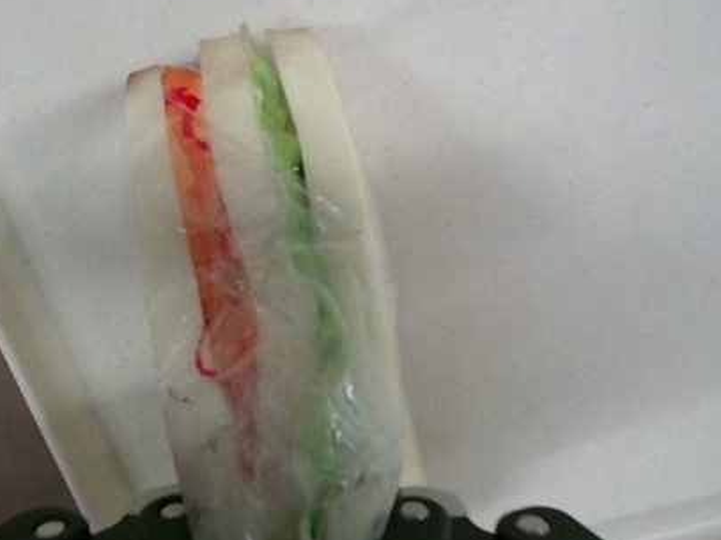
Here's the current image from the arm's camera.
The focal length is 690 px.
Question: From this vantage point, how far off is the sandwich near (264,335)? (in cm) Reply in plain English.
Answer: In this image, the depth of the sandwich near (264,335) is roughly 12 cm.

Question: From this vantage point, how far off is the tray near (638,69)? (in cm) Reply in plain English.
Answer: In this image, the depth of the tray near (638,69) is roughly 17 cm.

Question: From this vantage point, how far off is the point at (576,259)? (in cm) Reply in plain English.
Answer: In this image, the depth of the point at (576,259) is roughly 19 cm.

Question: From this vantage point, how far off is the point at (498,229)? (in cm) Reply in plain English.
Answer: In this image, the depth of the point at (498,229) is roughly 19 cm.

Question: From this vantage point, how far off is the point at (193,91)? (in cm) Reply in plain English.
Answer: In this image, the depth of the point at (193,91) is roughly 14 cm.

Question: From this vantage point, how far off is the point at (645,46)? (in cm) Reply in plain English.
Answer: In this image, the depth of the point at (645,46) is roughly 17 cm.

